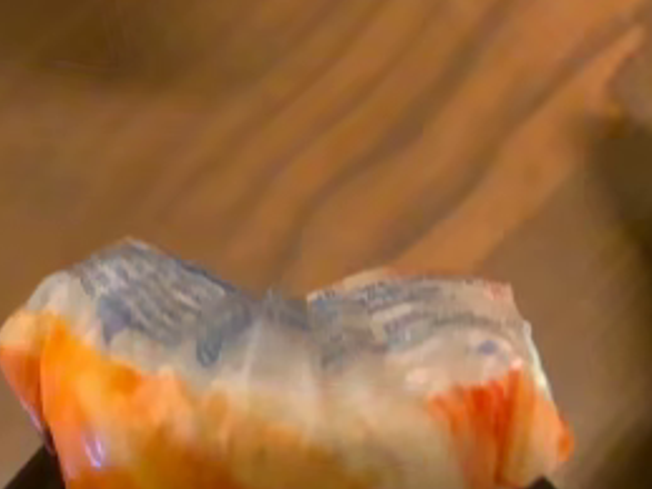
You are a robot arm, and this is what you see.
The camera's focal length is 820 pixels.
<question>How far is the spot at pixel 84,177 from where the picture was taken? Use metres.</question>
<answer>0.210</answer>
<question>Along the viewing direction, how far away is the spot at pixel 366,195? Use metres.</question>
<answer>0.225</answer>
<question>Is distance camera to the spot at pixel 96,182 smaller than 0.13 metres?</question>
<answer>no</answer>
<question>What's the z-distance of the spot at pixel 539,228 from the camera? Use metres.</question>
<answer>0.235</answer>
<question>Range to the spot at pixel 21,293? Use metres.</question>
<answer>0.208</answer>
